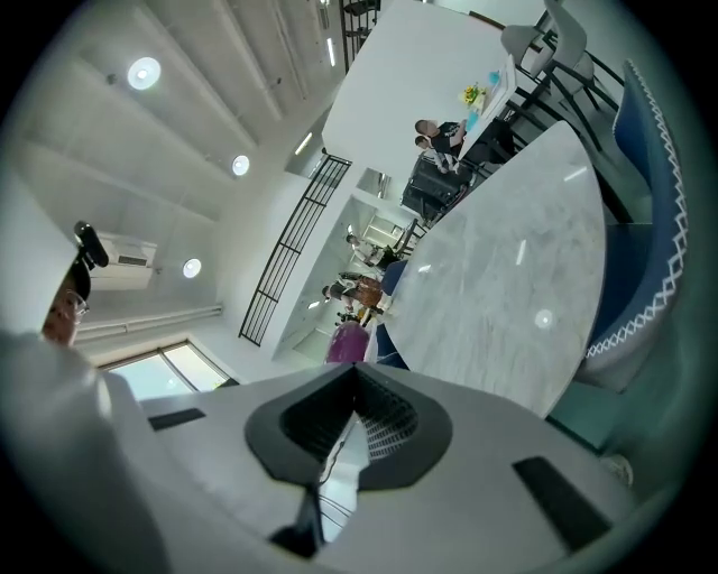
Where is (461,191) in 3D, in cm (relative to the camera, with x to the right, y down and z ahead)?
(194.5, -170.0, 265.6)

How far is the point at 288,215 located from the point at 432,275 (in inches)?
202.77

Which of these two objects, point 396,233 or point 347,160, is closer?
point 347,160

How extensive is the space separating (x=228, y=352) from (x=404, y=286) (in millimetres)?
5083

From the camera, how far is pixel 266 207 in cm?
475.3

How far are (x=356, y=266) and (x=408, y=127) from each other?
7121 mm

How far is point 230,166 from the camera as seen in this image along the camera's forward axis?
415.0cm

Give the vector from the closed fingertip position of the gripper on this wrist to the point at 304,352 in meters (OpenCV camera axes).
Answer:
(-2.068, 2.726, 6.160)

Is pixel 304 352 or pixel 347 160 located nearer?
pixel 347 160

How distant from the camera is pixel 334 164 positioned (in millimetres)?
4859

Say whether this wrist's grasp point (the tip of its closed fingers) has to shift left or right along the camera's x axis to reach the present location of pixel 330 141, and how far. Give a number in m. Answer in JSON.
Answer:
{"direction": "left", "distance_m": 0.748}

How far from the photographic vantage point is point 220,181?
4093 millimetres

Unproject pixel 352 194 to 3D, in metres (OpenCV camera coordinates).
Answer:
(-0.126, -2.518, 4.555)

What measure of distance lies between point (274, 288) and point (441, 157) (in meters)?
5.232

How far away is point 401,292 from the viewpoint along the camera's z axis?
1.081 meters

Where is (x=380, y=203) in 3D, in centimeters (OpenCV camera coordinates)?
(66.1, -220.8, 448.5)

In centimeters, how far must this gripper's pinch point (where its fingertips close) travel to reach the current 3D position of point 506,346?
25.3

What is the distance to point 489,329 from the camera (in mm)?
251

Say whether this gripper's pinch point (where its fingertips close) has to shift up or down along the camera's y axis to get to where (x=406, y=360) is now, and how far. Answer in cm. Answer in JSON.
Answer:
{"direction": "down", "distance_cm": 20.2}

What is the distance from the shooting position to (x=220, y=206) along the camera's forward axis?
4.551 meters

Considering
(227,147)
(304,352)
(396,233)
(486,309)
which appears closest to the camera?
(486,309)

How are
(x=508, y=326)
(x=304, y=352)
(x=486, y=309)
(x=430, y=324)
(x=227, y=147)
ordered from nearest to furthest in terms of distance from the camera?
(x=508, y=326) < (x=486, y=309) < (x=430, y=324) < (x=227, y=147) < (x=304, y=352)

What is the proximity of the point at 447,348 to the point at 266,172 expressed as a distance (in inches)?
261.66

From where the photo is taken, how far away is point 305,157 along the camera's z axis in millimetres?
5822

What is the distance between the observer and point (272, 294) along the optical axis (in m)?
4.811

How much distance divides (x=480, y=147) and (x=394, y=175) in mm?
3489

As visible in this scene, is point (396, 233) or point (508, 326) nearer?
point (508, 326)
